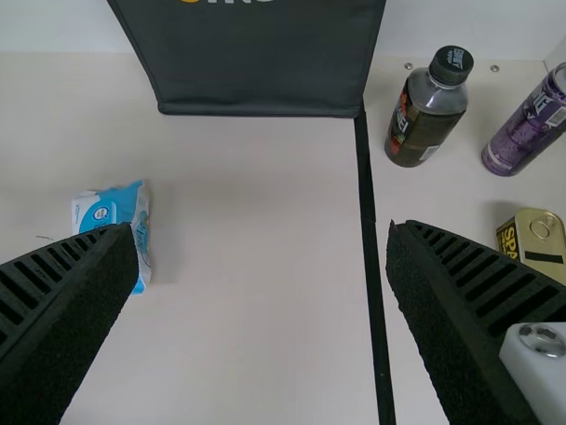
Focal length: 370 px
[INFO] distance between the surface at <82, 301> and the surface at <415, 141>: 431 mm
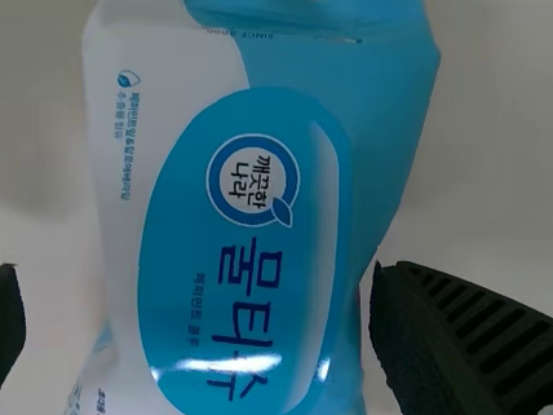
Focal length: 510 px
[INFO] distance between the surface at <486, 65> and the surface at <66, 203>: 142 mm
